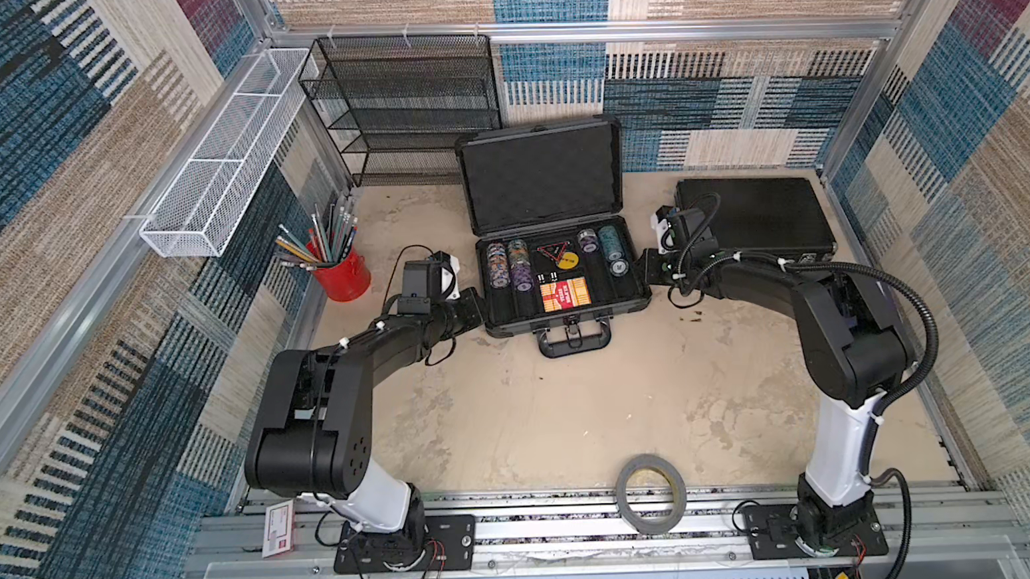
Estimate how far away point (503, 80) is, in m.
1.069
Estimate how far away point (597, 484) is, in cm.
80.1
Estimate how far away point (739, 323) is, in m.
0.975
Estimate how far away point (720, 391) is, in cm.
89.6
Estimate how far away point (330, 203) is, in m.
1.242
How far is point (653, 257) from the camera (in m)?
0.917
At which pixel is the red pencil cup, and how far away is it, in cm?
(352, 274), 96.6 cm
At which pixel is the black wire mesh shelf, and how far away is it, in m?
(367, 83), 1.062 m
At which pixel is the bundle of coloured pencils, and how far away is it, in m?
(329, 239), 0.981 m
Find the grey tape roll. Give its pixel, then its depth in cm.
(642, 524), 74.1 cm
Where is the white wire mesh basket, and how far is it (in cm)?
(199, 214), 71.4 cm
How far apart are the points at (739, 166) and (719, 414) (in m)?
0.645
